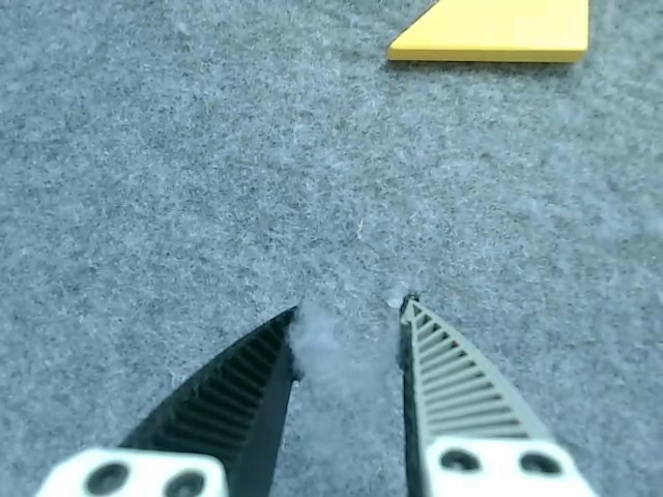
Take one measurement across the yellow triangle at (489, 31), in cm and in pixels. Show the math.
True size ≈ 6.3 cm
Edges: (403, 31), (588, 31)
Size in pixels = 588 − 403 = 185 px
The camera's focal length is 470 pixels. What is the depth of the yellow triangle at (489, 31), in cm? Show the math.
Depth = focal length × true size ÷ size in pixels = 470 × 6.3 ÷ 185 = 16.0 cm
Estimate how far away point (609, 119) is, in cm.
16.5
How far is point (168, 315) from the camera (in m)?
0.174
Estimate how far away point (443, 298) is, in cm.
16.4
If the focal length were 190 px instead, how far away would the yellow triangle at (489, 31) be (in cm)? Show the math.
Depth = focal length × true size ÷ size in pixels = 190 × 6.3 ÷ 185 = 6.5 cm
